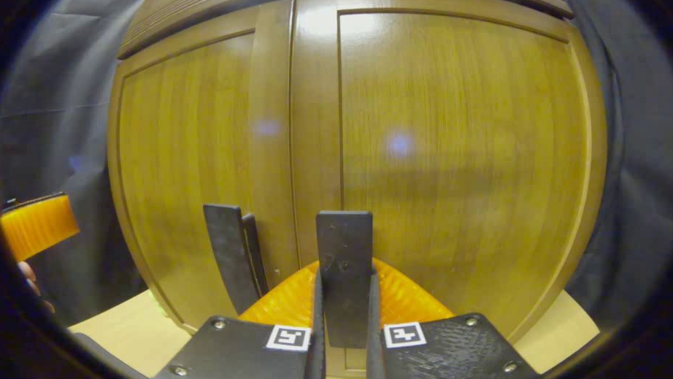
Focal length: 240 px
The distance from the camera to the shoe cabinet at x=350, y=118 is 0.152 m.
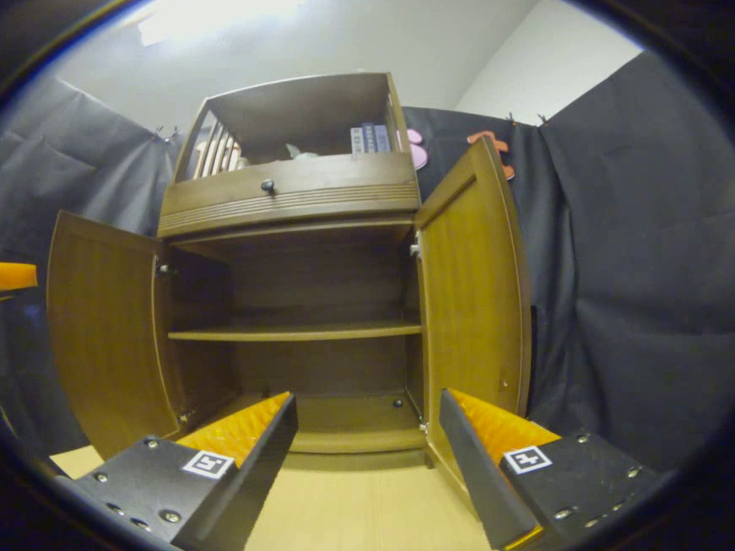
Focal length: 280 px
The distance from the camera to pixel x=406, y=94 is 1.863 m.
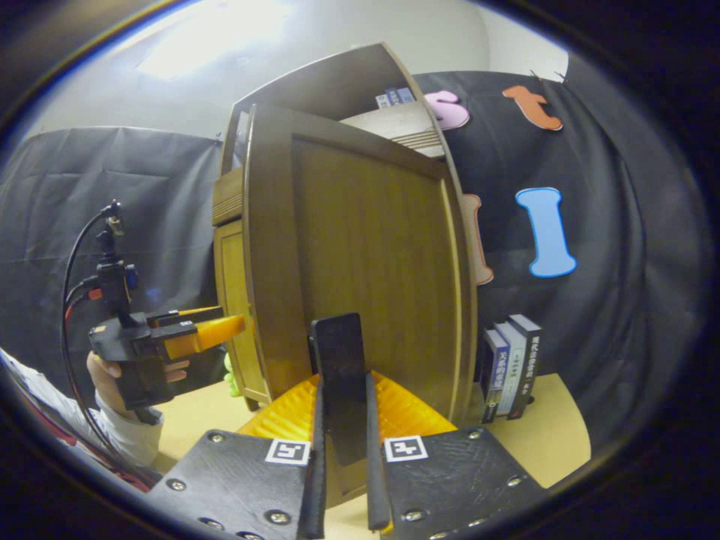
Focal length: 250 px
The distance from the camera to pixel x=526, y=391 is 0.407 m.
